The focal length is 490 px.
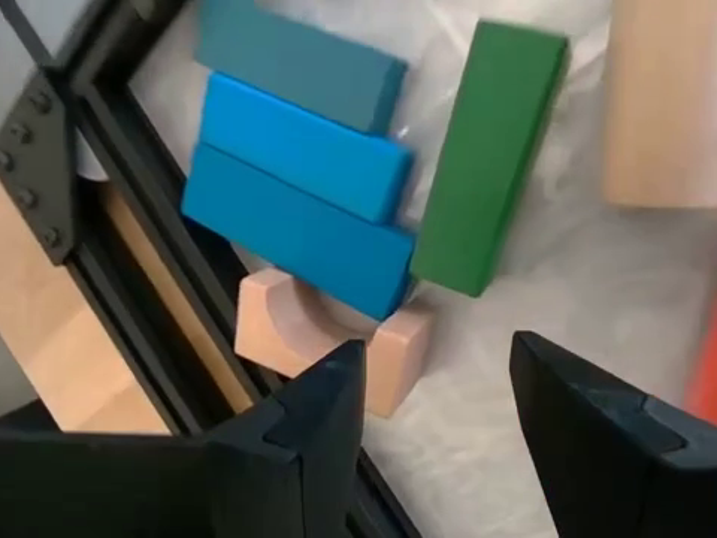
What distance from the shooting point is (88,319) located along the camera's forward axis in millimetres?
250

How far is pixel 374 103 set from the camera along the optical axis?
0.458 feet

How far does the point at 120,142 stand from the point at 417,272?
12.9 centimetres

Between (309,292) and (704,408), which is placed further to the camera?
(309,292)

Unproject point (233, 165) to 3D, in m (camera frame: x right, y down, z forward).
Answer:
(-0.042, -0.035, 0.165)

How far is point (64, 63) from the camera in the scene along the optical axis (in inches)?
7.61

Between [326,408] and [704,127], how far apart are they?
98 mm

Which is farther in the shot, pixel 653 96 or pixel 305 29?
pixel 305 29

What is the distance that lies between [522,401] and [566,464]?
0.02m

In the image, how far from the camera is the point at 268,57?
0.15 m

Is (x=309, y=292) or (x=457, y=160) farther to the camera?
(x=309, y=292)

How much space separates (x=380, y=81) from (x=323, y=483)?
0.364 ft

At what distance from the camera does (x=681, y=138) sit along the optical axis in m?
0.10

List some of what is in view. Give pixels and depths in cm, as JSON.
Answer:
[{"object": "wooden arch block", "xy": [293, 323], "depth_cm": 16.6}, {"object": "green bar", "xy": [490, 157], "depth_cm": 12.9}, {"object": "black frame rail", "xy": [120, 195], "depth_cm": 19.7}]

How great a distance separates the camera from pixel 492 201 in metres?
0.13

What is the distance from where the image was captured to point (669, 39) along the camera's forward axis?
0.10m

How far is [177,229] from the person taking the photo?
186mm

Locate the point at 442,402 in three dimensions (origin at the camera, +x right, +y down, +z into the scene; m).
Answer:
(0.031, 0.049, 0.176)
